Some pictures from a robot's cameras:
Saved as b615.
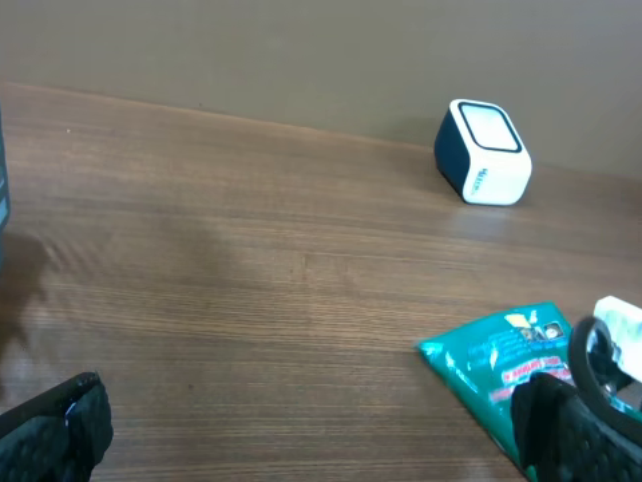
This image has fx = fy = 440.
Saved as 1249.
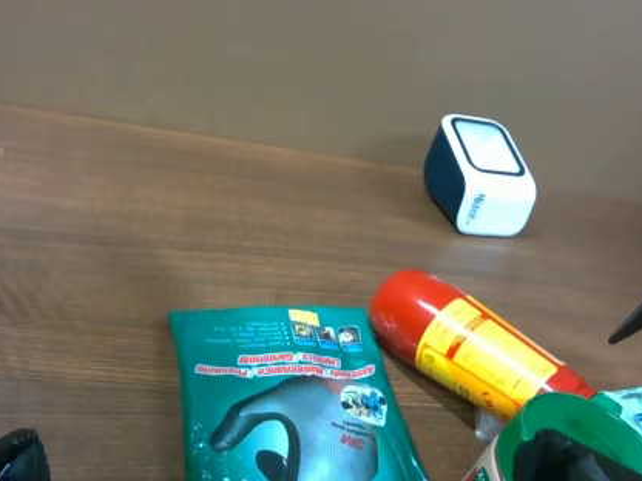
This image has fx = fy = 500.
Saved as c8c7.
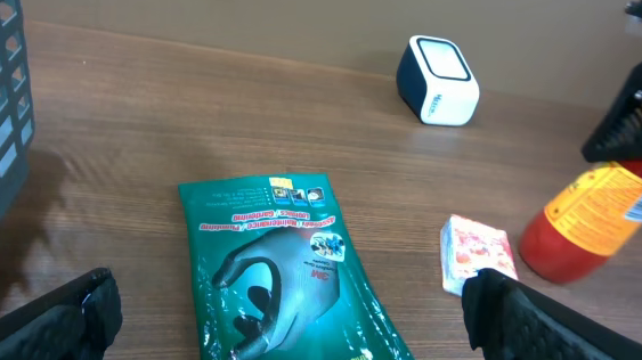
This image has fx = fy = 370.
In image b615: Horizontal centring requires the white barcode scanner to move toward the left.
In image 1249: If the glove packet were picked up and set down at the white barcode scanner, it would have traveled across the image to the right.
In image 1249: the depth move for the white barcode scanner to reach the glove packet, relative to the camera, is closer
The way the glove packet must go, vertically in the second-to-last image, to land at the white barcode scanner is up.
